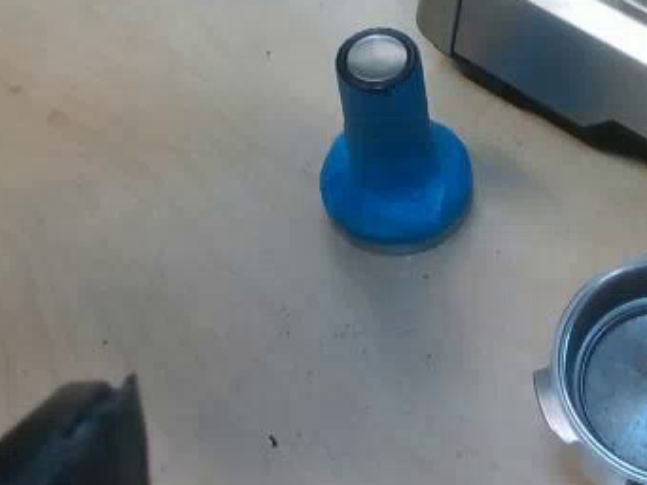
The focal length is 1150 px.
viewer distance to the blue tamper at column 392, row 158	0.353 metres
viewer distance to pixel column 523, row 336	0.357 metres
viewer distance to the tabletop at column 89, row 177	0.411 metres
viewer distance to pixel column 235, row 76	0.427 metres
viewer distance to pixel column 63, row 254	0.395 metres
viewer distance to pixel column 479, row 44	0.386 metres
